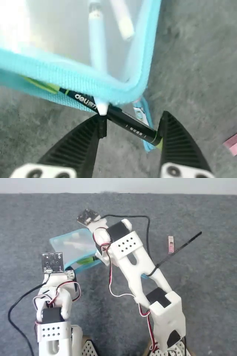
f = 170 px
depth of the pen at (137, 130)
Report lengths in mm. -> Roughly 126 mm.
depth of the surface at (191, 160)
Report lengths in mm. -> Roughly 82 mm.
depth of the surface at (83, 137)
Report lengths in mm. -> Roughly 100 mm.
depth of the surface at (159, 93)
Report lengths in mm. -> Roughly 229 mm.
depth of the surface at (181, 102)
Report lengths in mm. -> Roughly 234 mm.
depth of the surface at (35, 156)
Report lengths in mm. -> Roughly 240 mm.
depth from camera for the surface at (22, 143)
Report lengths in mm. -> Roughly 235 mm.
